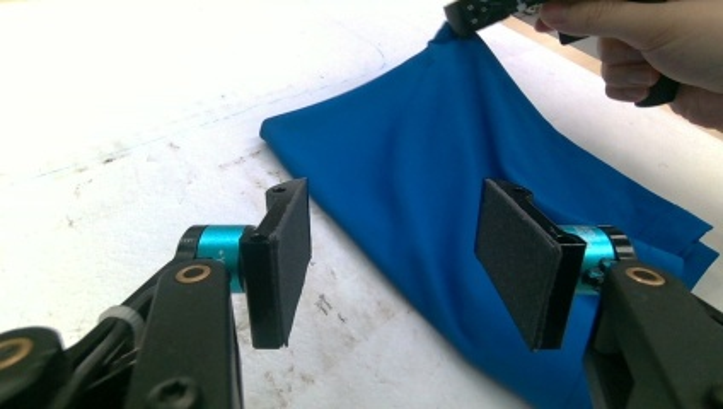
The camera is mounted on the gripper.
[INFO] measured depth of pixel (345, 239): 0.185 meters.
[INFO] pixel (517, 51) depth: 0.383 meters.
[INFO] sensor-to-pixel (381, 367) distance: 0.145 meters.
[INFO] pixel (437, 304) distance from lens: 0.161 meters.
